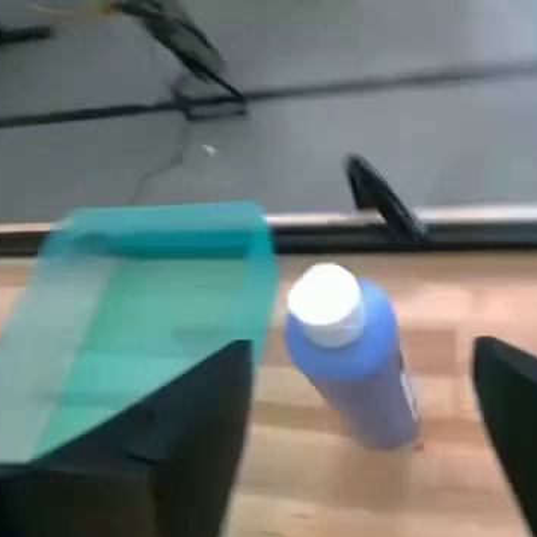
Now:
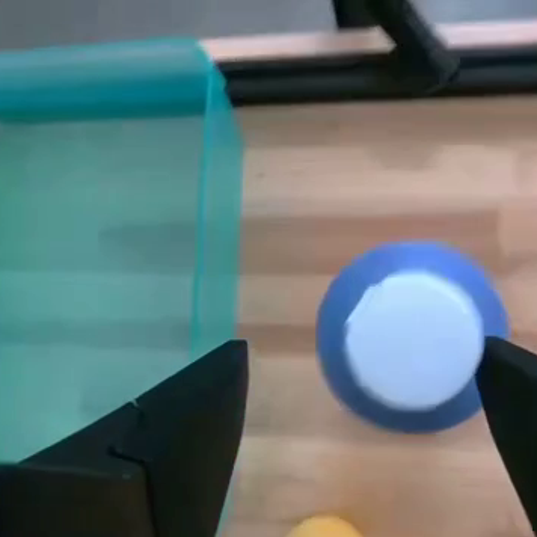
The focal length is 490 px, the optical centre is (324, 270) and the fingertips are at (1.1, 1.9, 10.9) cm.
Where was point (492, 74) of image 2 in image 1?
[452, 237]
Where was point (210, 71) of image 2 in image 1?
[261, 222]
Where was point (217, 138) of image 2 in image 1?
[259, 270]
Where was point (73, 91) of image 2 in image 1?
[175, 235]
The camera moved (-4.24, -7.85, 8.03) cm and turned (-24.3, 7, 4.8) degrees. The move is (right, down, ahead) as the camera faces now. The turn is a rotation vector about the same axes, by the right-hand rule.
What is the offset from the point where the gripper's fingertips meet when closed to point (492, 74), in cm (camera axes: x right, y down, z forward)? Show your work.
Same point in image 1: (452, 237)
Lens distortion: small
Without the rotation = (452, 237) rotated by (24.3, -7, -4.8) degrees = (389, 2)
Parallax in x = 389 - 492 = -103 px
Pixels from centre = 389 - 324 = 65 px
Depth = (focal length * move right - pixels from centre * move ahead) / parallax = (490 * (-4.24) - 65 * 8.03) / (-103) = (-2077.6 - 521.95) / (-103) = -2599.55 / (-103) = 25.2 cm
Right of the camera = (x - centre x) * depth / focal length = (492 - 324) * 25.2 / 490 = 8.6 cm
Down from the camera = (y - centre y) * depth / focal length = (74 - 270) * 25.2 / 490 = -10.1 cm
Offset = (right, down, depth) - fingertips = (8.6, -10.1, 25.2) - (1.1, 1.9, 10.9) = (7.5, -12.0, 14.3) cm
Between the fingers? no
